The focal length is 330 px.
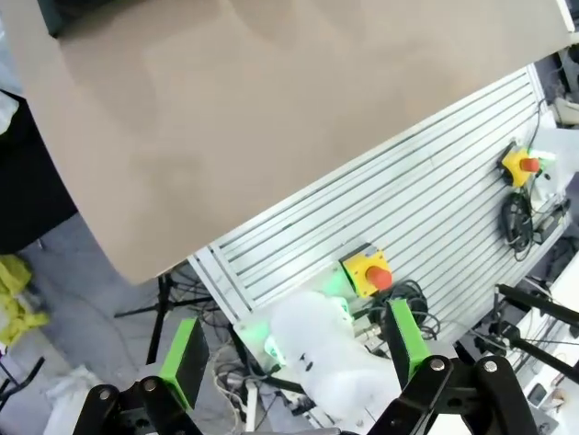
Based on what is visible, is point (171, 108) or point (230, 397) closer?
point (171, 108)

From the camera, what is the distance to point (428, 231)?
705mm

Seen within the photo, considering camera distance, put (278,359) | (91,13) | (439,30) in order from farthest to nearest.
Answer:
(278,359) → (439,30) → (91,13)

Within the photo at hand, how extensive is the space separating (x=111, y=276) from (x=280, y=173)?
1.132m

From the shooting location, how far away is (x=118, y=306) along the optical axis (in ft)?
4.202

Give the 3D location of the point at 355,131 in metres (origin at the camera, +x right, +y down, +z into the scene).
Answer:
(0.096, -0.126, 0.468)

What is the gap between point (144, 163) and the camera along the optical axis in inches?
15.69

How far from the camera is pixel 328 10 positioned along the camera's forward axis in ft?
1.387

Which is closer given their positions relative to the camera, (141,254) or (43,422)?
(141,254)

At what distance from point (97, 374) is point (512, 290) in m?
1.688

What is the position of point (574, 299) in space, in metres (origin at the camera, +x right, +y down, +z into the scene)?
(0.951, 0.268, 0.789)

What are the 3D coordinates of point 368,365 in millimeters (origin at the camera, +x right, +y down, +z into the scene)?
(105, 198, 407)

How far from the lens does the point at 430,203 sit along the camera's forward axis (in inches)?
27.28

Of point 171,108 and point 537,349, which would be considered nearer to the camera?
point 171,108

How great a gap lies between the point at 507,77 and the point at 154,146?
86.2 centimetres

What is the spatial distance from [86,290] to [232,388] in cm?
83.5

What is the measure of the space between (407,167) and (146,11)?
56.0 cm

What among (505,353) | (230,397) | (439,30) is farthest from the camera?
(230,397)

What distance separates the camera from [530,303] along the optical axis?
1.803 feet

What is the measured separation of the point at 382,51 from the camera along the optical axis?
456mm

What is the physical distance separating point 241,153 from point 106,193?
18.8 centimetres

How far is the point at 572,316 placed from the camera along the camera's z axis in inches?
17.67

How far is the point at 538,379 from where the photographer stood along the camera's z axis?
34.64 inches
